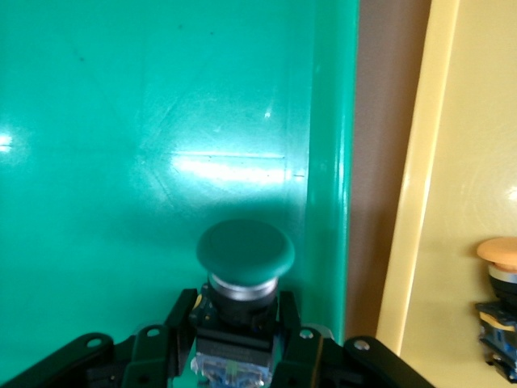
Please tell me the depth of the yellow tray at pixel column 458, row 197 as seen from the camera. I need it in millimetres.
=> about 192mm
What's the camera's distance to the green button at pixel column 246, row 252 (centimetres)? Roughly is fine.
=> about 14cm
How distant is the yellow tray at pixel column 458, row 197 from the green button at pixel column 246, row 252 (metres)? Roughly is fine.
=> about 0.14m
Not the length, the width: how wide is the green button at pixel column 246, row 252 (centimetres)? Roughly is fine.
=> about 4cm
